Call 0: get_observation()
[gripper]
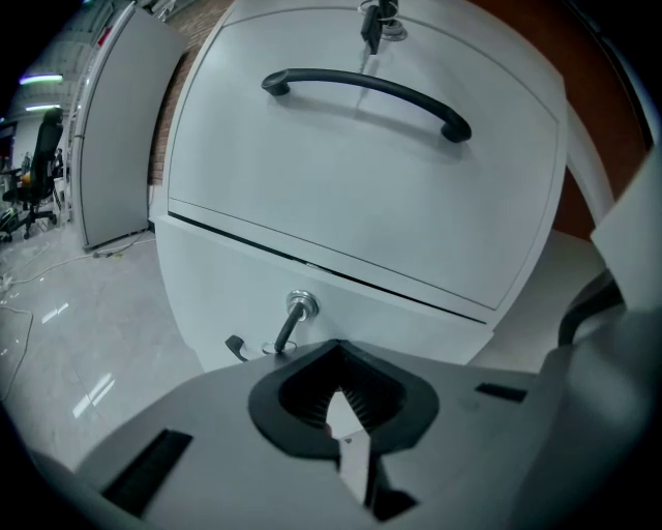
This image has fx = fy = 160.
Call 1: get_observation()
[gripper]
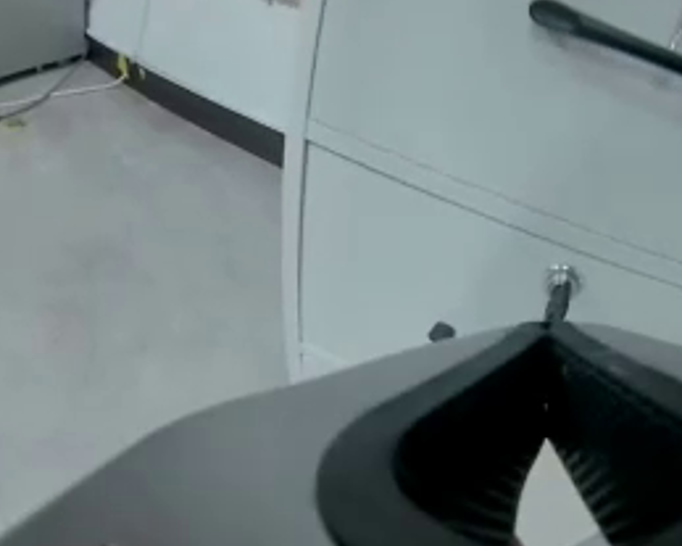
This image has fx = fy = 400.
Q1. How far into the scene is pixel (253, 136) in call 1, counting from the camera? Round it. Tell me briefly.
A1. The depth at pixel (253, 136) in call 1 is 97 cm.

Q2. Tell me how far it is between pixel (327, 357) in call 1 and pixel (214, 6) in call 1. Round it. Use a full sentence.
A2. Between pixel (327, 357) in call 1 and pixel (214, 6) in call 1, the distance is 91 cm.

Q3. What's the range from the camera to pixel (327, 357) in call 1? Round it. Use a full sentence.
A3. Pixel (327, 357) in call 1 has a depth from the camera of 35 cm.

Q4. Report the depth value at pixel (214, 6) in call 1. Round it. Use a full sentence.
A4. Pixel (214, 6) in call 1 has a depth from the camera of 88 cm.

